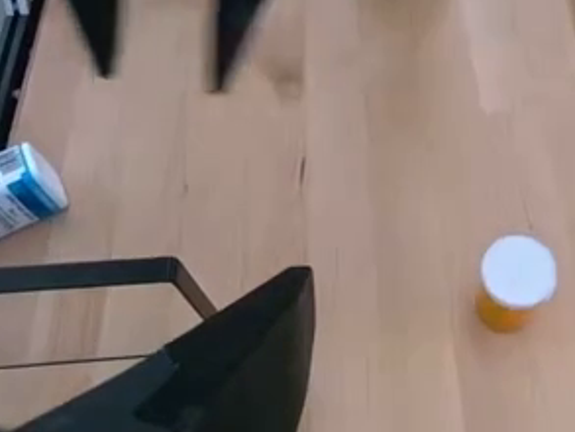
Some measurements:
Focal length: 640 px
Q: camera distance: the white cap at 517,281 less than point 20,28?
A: yes
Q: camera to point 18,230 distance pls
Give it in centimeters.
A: 50.2
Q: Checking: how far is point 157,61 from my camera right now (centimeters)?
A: 56.0
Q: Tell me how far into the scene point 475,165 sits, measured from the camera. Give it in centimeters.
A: 46.8
